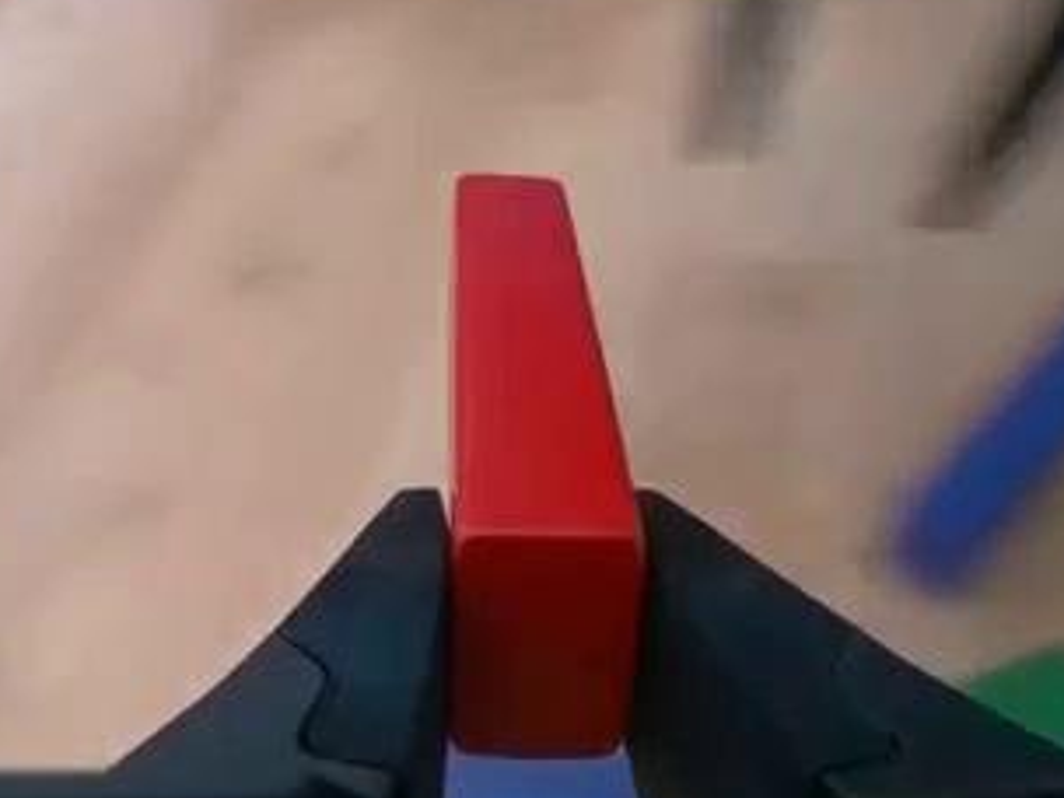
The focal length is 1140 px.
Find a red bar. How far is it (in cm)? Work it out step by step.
Pixel: (537, 456)
Opposite edges: (453, 467), (628, 467)
Size in the image = 628 - 453 = 175 px
Real size ≈ 1.4 cm
Distance = focal length * real size / size in the image = 1140 * 1.4 / 175 = 9.1 cm
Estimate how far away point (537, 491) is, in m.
0.09
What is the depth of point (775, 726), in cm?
6.4
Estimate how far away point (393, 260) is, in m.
0.32
